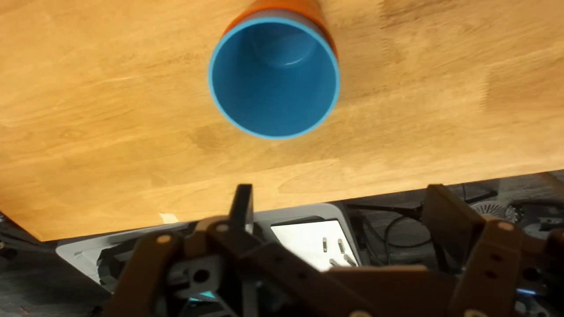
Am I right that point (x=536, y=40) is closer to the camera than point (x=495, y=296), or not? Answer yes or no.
no

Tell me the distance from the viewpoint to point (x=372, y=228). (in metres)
about 1.497 meters

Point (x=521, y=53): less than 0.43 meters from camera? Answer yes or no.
yes

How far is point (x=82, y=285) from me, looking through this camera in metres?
about 2.378 meters

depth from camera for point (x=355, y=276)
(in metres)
about 0.092 meters

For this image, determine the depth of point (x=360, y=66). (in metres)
about 0.289 meters

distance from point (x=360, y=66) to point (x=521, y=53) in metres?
about 0.130 meters

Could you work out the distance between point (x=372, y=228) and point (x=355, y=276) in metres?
about 1.487 meters

